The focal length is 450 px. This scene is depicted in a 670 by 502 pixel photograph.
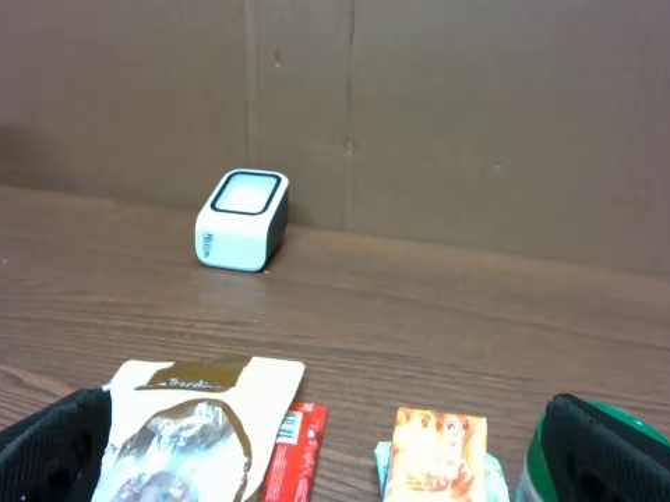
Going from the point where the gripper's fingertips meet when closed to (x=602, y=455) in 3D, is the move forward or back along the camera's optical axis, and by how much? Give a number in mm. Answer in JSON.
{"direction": "back", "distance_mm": 19}

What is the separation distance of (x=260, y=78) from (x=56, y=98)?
36.5 cm

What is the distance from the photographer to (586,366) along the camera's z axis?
400mm

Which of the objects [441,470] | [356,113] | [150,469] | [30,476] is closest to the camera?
[30,476]

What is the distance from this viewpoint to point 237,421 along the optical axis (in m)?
0.295

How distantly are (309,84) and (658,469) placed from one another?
23.08 inches

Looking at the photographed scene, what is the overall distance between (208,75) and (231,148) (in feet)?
0.337

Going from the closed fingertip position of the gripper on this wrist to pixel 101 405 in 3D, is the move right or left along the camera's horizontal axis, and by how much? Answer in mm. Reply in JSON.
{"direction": "left", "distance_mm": 47}

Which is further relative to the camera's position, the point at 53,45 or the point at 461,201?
the point at 53,45

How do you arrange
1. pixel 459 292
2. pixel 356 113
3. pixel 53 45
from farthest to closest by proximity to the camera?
1. pixel 53 45
2. pixel 356 113
3. pixel 459 292

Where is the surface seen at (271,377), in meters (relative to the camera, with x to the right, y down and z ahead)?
(-0.048, 0.094, 0.338)

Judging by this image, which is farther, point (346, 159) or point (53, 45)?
point (53, 45)

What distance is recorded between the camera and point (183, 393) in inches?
12.20

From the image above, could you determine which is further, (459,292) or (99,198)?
(99,198)

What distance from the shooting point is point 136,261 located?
551 mm

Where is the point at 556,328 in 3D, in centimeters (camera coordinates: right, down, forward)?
(21.9, 7.7, 45.0)

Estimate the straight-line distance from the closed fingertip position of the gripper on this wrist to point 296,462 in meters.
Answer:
0.216

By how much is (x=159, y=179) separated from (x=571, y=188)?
0.591 metres

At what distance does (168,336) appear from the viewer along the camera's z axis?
0.416m

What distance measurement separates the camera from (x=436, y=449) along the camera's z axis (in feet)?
0.806

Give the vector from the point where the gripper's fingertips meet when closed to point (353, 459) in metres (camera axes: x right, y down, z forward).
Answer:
(0.014, 0.105, 0.208)

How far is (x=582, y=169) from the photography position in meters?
0.538

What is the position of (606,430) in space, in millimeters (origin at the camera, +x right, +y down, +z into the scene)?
(45, 30, 75)

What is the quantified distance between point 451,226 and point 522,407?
0.301 m

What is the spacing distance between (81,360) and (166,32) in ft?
1.514

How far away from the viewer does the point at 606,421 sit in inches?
3.05

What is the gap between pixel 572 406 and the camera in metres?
0.085
